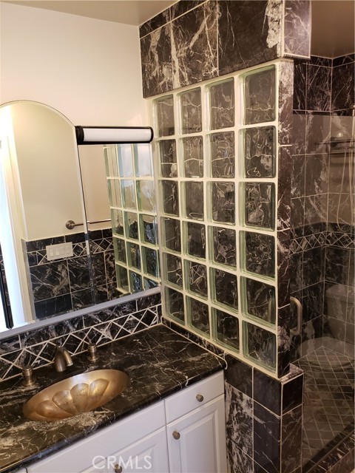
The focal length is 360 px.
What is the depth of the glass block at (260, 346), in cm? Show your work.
Opposite edges: (245, 322), (273, 370)
True span ~ 24.3 cm
Apparent span = sqrt((273 - 245)**2 + (370 - 322)**2) = 56 px
Depth = focal length * true span / apparent span = 360 * 24.3 / 56 = 156.2 cm
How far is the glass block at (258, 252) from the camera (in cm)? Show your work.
Opposite edges: (260, 233), (260, 275)
True span ~ 17.1 cm
Apparent span = 275 - 233 = 42 px
Depth = focal length * true span / apparent span = 360 * 17.1 / 42 = 146.6 cm
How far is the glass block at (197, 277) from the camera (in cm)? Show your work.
Opposite edges: (197, 263), (197, 294)
True span ~ 16.2 cm
Apparent span = 294 - 263 = 31 px
Depth = focal length * true span / apparent span = 360 * 16.2 / 31 = 188.1 cm
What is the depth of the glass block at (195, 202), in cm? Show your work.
Opposite edges: (194, 182), (194, 219)
True span ~ 18.4 cm
Apparent span = 219 - 182 = 37 px
Depth = focal length * true span / apparent span = 360 * 18.4 / 37 = 179.0 cm
